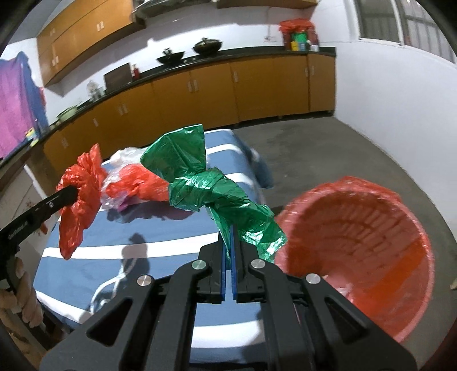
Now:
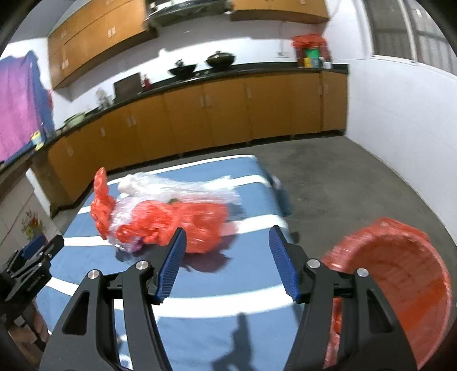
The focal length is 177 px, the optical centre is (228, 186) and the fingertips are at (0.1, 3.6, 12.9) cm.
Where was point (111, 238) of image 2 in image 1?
[103, 198]
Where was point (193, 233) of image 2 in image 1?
[164, 183]
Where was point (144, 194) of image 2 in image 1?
[130, 161]
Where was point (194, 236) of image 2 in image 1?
[165, 186]
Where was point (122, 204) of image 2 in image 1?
[112, 170]
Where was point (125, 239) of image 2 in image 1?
[113, 194]
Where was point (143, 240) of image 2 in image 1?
[128, 197]
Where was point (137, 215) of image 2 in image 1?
[122, 173]
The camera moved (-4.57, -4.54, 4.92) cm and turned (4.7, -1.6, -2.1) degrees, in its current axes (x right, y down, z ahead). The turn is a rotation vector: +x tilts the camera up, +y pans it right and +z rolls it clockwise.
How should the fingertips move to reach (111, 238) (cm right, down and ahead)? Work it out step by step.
Match in image 1: (103, 198)
Lens distortion: too large to triangulate
Depth ~ 22.2 cm
Right of the camera ~ -18.2 cm
Down from the camera ~ 8.2 cm
From the fingertips = (right, down, depth) - fingertips = (-18.2, 8.2, 22.2) - (0.1, 3.6, 12.9) = (-18.3, 4.6, 9.3) cm
Is that point where the fingertips would close? no
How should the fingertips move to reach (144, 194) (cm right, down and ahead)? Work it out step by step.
Match in image 1: (130, 161)
Lens distortion: too large to triangulate
Depth ~ 30.2 cm
Right of the camera ~ -15.7 cm
Down from the camera ~ 1.5 cm
From the fingertips = (right, down, depth) - fingertips = (-15.7, 1.5, 30.2) - (0.1, 3.6, 12.9) = (-15.8, -2.1, 17.3) cm
Is that point where the fingertips would close? no
